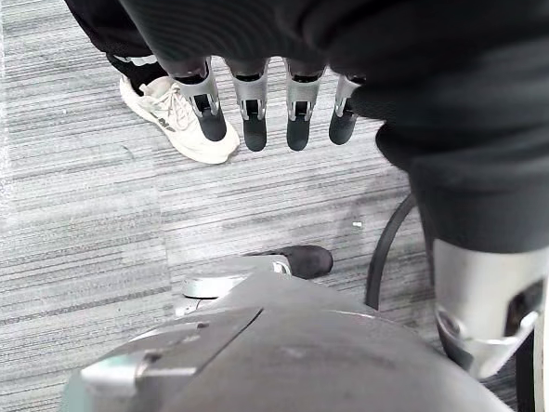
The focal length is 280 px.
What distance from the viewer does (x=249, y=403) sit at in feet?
0.213

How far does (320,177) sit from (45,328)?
0.588 metres

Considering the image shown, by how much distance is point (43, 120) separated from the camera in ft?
2.006

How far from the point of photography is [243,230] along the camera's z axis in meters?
0.555

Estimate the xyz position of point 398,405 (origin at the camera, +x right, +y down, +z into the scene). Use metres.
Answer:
(0.028, 0.045, 0.061)

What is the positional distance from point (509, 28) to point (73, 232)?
2.209ft

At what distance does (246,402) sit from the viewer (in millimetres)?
65

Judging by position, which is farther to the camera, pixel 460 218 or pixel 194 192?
pixel 194 192

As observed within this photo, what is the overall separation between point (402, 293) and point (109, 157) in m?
0.643

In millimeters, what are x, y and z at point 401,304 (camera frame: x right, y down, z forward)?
(241, 187, 519)

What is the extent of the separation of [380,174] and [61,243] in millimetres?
645

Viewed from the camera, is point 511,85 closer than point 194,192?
Yes

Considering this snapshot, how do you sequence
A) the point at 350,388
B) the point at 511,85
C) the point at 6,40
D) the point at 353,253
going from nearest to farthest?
the point at 511,85 → the point at 350,388 → the point at 353,253 → the point at 6,40

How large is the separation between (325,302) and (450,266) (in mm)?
91

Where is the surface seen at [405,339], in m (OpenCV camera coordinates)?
(0.044, 0.045, 0.092)

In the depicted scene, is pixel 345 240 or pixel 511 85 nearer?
pixel 511 85

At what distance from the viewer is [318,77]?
146 millimetres

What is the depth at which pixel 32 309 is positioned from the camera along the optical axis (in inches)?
20.75

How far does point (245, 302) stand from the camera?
0.166 meters

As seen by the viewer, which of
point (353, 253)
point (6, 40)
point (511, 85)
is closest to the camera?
point (511, 85)

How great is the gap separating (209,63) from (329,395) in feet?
0.438

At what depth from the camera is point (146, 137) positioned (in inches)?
23.66

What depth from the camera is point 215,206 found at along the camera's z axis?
1.857ft
